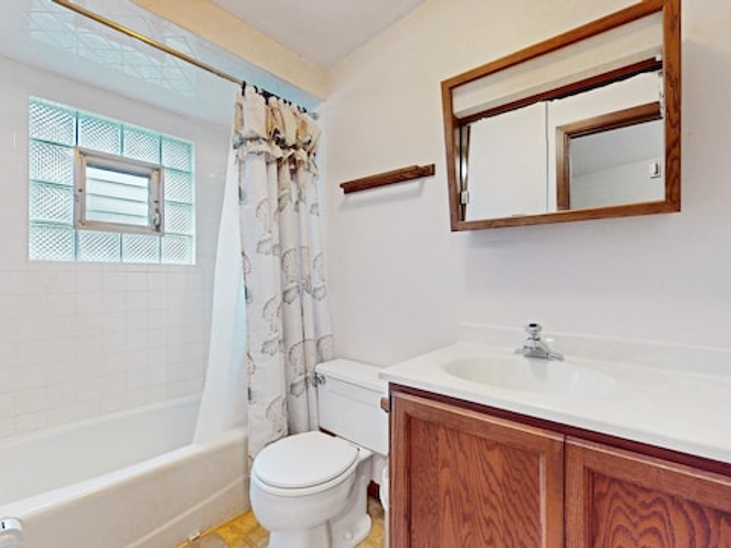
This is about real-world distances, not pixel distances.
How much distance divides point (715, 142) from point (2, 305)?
277 cm

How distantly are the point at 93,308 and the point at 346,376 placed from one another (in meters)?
1.45

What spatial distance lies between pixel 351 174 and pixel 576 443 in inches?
59.6

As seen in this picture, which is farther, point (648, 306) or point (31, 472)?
point (31, 472)

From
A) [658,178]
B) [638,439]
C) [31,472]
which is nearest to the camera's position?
[638,439]

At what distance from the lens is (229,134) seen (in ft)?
8.23

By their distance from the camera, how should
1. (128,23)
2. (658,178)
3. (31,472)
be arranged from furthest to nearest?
1. (31,472)
2. (128,23)
3. (658,178)

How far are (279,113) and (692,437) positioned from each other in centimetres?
185

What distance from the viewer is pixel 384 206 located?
1763 millimetres

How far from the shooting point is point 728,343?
102 centimetres

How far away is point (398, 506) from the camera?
104 cm

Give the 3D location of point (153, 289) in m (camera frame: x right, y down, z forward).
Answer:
(-1.29, 0.10, 2.20)

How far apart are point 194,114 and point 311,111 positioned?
815mm

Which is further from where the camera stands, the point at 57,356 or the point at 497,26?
the point at 57,356

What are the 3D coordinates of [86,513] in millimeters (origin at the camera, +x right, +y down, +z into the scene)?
(-970, 831, 1254)

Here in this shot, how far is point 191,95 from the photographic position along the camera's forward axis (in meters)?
2.03

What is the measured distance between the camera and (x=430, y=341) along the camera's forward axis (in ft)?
5.25

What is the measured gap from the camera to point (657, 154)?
1067 mm

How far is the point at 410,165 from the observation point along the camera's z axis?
5.46 feet

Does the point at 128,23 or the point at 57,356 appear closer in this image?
the point at 128,23

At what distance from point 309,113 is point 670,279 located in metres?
1.77

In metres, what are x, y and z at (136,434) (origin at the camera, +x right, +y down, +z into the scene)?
(-1.31, 0.91, 2.07)

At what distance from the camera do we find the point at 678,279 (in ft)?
3.58
